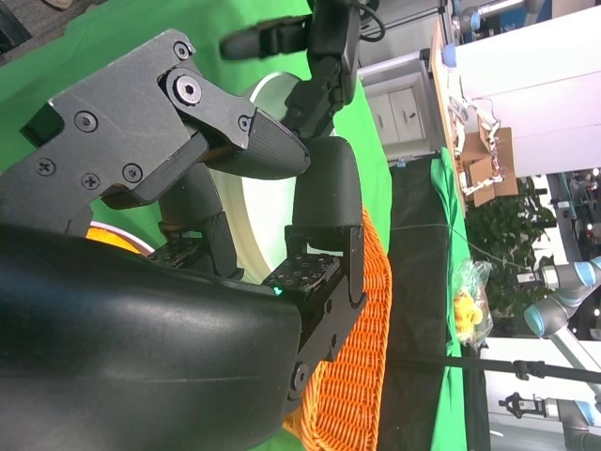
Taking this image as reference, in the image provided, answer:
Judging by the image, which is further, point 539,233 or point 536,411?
point 539,233

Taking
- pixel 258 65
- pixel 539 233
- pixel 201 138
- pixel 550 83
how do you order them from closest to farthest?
pixel 201 138
pixel 258 65
pixel 550 83
pixel 539 233

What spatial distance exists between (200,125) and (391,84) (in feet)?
7.744

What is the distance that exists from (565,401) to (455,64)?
1772 millimetres

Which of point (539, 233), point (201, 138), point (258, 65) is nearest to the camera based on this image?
point (201, 138)

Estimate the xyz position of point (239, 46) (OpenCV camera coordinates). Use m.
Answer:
(-0.058, -0.158, 0.322)

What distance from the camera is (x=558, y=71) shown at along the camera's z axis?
2114 millimetres

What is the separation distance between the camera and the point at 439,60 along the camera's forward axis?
198.2cm

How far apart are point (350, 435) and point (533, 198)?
461.6cm

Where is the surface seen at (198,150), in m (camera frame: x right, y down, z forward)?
(-0.031, -0.022, 0.108)

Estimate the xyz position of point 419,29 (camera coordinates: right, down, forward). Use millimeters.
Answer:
(697, -1192, 2210)

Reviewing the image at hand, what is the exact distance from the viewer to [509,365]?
0.818 metres

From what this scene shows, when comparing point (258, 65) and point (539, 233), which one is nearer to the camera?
point (258, 65)

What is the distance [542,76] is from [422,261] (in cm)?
179.0

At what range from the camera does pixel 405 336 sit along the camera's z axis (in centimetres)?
98.6

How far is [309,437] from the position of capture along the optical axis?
0.977 ft

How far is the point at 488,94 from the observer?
2.308 meters

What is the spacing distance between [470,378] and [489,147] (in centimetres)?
161.3

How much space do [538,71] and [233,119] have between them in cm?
262.2

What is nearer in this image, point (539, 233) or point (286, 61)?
point (286, 61)

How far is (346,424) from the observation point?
0.423m

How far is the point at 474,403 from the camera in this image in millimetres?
1099

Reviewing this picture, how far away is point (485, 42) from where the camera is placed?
6.984 feet
